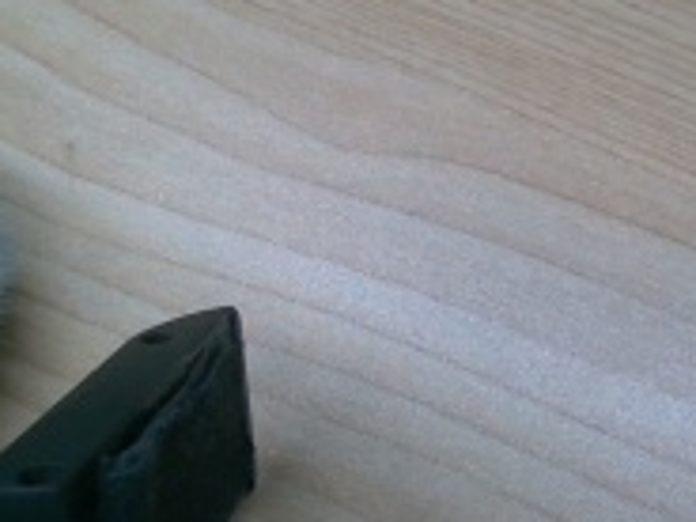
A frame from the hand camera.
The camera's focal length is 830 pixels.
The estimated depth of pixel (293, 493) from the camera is 105 millimeters.
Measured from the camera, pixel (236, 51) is 145 millimeters away.
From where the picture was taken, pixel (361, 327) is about 115 millimeters away.
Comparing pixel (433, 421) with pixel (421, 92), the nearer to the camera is pixel (433, 421).
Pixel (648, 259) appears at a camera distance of 113 millimeters.
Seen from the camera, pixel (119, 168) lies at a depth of 136 millimeters.
